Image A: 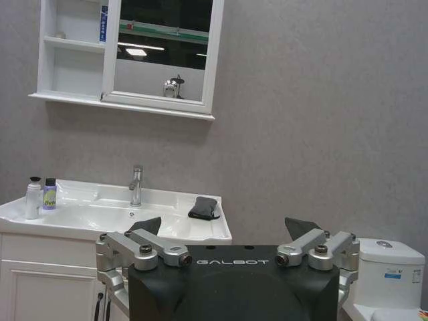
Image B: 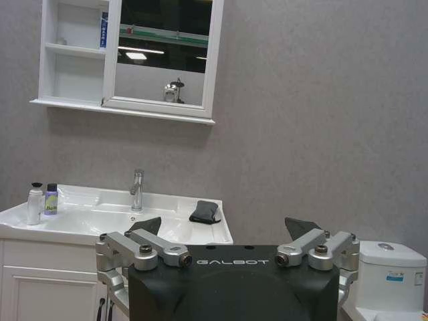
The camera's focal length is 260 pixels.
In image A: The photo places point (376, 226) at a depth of 135.5 centimetres.
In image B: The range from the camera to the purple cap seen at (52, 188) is 99.1 centimetres.
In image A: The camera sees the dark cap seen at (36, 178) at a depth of 87.8 centimetres.
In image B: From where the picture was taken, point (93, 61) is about 118.6 centimetres away.
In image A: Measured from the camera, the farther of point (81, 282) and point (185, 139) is point (185, 139).
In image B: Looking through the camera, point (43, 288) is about 83.0 centimetres away.
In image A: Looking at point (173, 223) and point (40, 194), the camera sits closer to point (40, 194).
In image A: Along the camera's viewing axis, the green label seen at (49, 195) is 99.1 centimetres out.
